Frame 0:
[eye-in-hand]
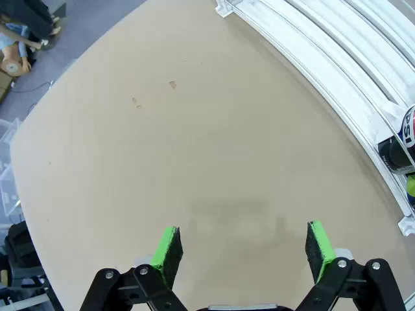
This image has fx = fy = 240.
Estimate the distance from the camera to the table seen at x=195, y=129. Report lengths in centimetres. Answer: 27.3 cm
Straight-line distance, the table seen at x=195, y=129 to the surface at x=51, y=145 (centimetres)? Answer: 25.8 cm
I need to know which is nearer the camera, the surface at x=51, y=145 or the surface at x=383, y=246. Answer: the surface at x=383, y=246
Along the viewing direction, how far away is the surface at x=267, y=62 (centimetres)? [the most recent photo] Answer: 26.2 cm
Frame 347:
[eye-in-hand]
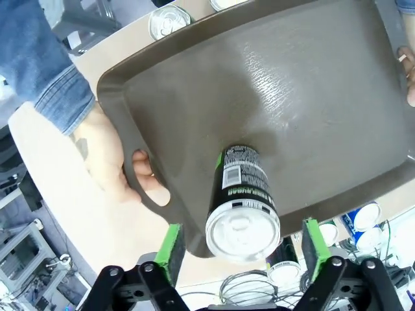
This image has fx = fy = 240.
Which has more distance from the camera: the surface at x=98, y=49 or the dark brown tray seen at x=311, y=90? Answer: the surface at x=98, y=49
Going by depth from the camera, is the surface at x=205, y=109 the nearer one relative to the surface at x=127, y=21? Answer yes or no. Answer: yes
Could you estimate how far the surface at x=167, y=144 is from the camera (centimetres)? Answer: 33.3 cm
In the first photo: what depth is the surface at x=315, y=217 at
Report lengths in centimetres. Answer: 22.5 cm
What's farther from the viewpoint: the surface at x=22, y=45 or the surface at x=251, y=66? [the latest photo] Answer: the surface at x=251, y=66
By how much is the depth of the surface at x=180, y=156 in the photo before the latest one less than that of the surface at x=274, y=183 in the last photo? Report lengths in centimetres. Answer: 6.9 cm
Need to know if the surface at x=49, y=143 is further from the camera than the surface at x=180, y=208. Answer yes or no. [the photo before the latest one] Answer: yes
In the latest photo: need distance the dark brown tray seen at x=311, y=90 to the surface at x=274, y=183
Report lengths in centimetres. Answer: 14.6 cm
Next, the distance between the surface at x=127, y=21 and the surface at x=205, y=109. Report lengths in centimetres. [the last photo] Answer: 115.7 cm
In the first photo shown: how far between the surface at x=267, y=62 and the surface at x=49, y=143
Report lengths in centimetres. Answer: 36.4 cm
